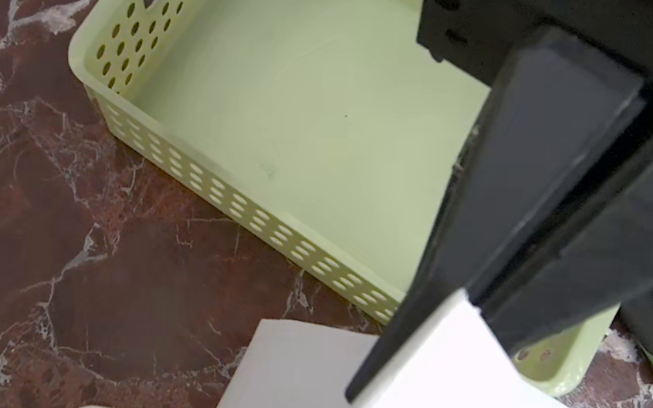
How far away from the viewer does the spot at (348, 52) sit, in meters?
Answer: roughly 0.391 meters
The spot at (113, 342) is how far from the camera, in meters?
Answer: roughly 0.299 meters
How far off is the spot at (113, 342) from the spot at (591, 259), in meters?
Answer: roughly 0.268 meters
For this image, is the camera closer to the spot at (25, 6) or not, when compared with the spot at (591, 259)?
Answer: no
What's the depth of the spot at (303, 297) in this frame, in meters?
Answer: roughly 0.340 meters
